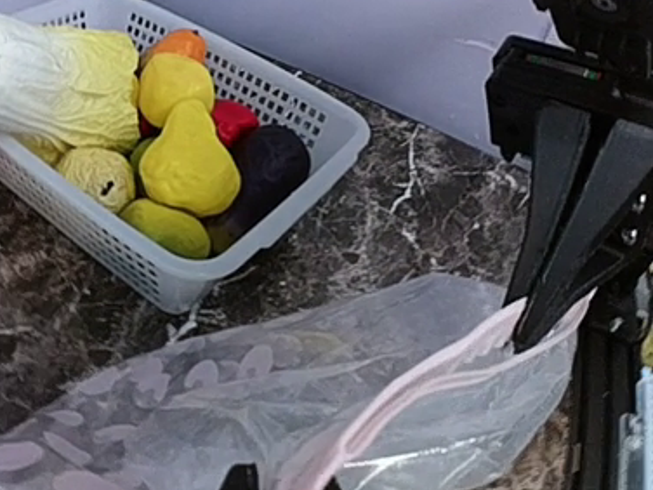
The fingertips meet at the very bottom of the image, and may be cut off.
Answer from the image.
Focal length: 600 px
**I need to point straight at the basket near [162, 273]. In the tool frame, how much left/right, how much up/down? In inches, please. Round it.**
left by 3in, down by 5in

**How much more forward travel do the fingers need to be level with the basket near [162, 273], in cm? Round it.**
about 26cm

